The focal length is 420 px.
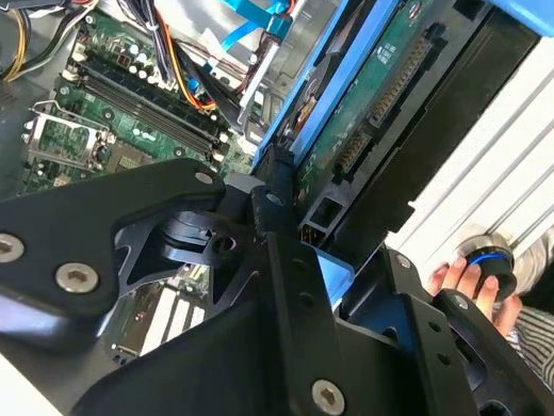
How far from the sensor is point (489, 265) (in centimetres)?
46.8

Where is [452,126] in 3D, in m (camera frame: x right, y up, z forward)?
(0.045, 0.021, 0.107)

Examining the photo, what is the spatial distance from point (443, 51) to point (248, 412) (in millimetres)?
91

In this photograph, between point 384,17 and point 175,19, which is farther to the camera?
point 175,19

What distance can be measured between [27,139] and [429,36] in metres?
0.399

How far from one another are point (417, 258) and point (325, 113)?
1.352ft

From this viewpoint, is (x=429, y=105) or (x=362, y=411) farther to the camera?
(x=429, y=105)

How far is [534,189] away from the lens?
46.4 centimetres

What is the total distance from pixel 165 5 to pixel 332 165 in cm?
33.3

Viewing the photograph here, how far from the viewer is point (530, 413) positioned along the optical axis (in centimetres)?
8.9

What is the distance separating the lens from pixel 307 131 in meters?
0.158

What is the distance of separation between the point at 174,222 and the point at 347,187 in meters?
0.049

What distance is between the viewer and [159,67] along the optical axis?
345 millimetres

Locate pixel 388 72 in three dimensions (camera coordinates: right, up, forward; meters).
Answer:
(0.029, 0.036, 0.111)

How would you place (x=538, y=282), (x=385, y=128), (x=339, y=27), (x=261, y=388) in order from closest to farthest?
(x=261, y=388), (x=385, y=128), (x=339, y=27), (x=538, y=282)

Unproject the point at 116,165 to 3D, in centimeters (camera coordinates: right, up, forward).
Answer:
(-16.4, 4.3, 43.7)

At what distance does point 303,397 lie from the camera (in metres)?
0.063

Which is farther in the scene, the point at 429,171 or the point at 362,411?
the point at 429,171

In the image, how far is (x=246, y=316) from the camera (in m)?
0.083

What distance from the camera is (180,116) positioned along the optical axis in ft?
1.315

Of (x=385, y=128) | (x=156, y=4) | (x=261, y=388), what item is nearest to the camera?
(x=261, y=388)

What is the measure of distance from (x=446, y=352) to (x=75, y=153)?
0.428 meters

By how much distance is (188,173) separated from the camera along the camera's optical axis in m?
0.114
